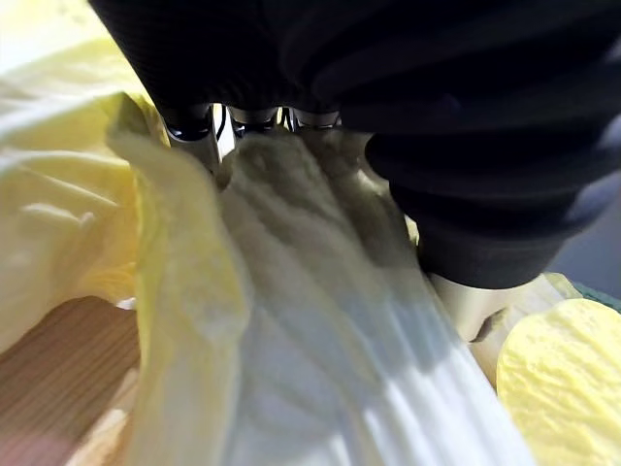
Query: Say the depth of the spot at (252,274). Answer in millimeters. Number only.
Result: 74
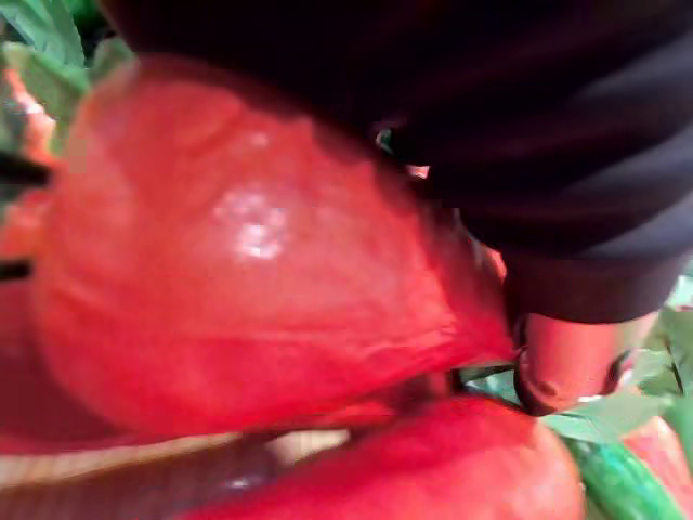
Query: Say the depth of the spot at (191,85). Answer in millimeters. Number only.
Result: 69
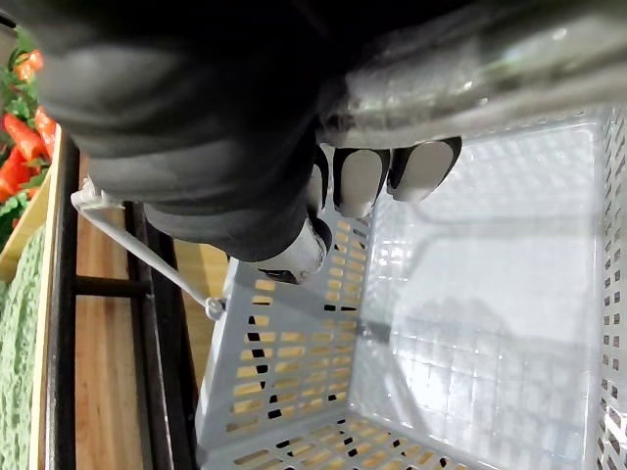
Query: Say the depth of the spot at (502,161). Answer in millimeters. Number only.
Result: 290
